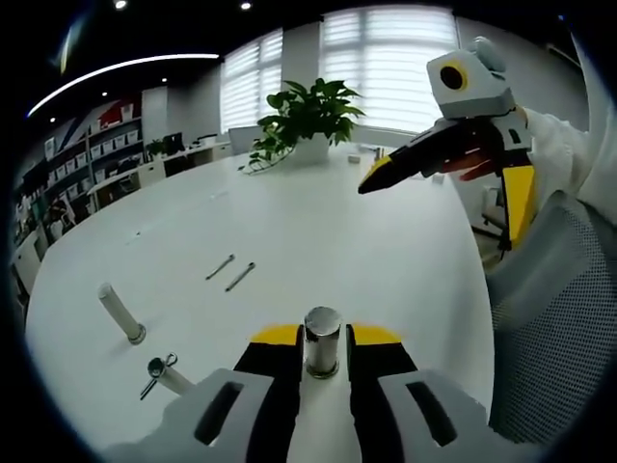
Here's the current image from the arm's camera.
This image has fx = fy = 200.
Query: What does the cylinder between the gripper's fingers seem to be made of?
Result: It seems to be made of metal.
Query: Under 3 m from the camera, the surface at column 390, row 107?
Result: Yes.
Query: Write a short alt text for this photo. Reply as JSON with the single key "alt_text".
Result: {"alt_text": "A gripper holds a short cylindrical pin above a table in an office, with more small parts lying nearby and a second gripper held at the right."}
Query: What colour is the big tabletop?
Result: The tabletop is white.
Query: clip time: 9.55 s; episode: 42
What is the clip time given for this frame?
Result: 9.55 s
